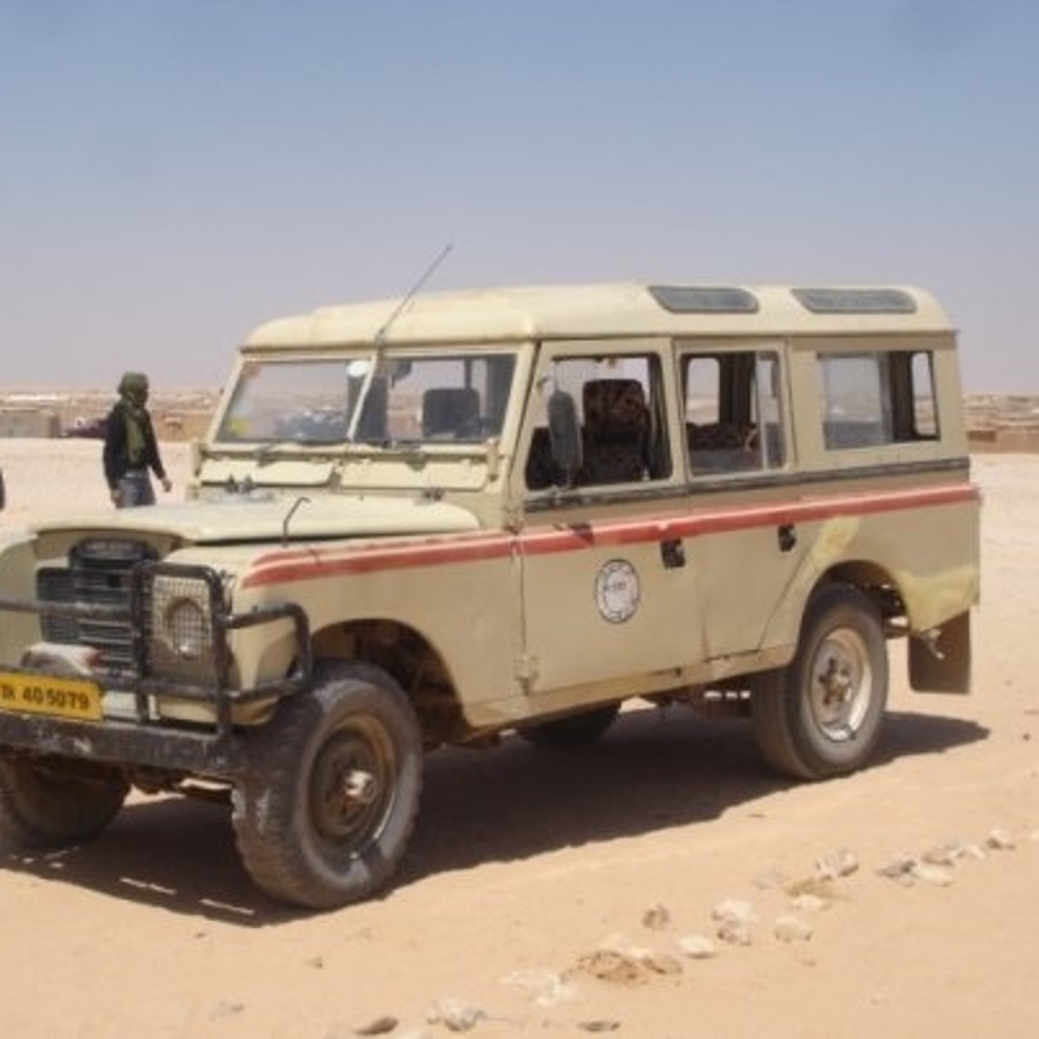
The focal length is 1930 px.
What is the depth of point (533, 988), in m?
6.125
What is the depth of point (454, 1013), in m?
5.793
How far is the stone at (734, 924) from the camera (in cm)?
670.1
